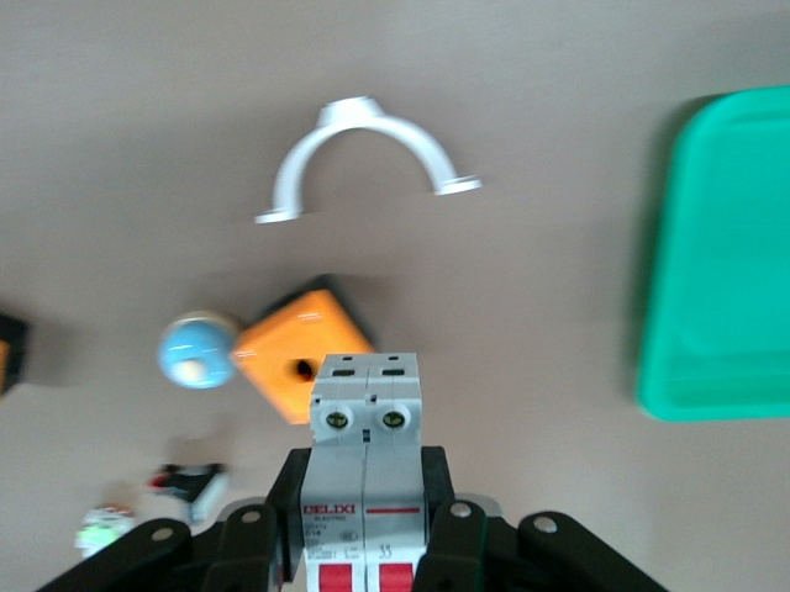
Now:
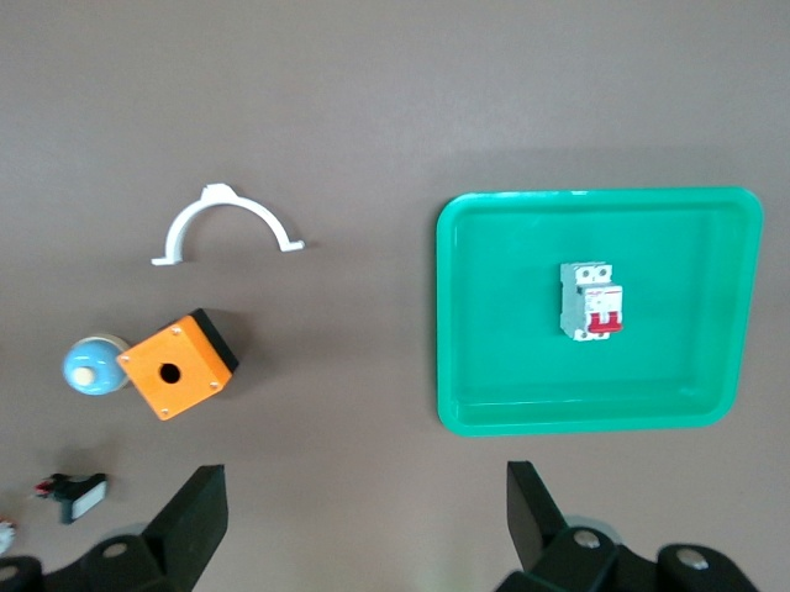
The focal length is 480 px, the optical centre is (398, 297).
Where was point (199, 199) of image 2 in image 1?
[321, 123]
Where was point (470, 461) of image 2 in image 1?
[661, 442]
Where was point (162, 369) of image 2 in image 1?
[294, 366]
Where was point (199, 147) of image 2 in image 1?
[315, 39]
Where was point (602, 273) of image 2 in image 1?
out of view
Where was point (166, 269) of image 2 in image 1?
[277, 225]
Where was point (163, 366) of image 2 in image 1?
[295, 363]
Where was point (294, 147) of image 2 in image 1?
[460, 29]
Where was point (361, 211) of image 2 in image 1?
[555, 126]
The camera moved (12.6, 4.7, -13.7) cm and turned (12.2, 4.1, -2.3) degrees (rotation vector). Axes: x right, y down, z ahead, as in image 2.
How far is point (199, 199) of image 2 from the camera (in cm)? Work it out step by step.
Same point in image 1: (321, 123)
Lens distortion: small
Without the rotation = (321, 123) rotated by (-12.2, -4.1, 2.3) degrees = (295, 227)
Shift in x = 295 − 199 = 96 px
Pixels from centre = 295 − 398 = -103 px
Depth = (focal length × move right − pixels from centre × move ahead) ÷ shift = (480 × 12.6 − (-103) × (-13.7)) ÷ 96 = (6048 − 1411.1) ÷ 96 = 4636.9 ÷ 96 = 48.3 cm
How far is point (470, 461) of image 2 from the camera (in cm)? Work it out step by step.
Same point in image 1: (661, 442)
Lens distortion: small
Without the rotation = (661, 442) rotated by (-12.2, -4.1, 2.3) degrees = (632, 566)
Shift in x = 632 − 470 = 162 px
Pixels from centre = 632 − 398 = 234 px
Depth = (focal length × move right − pixels from centre × move ahead) ÷ shift = (480 × 12.6 − 234 × (-13.7)) ÷ 162 = (6048 − (-3205.8)) ÷ 162 = 9253.8 ÷ 162 = 57.1 cm
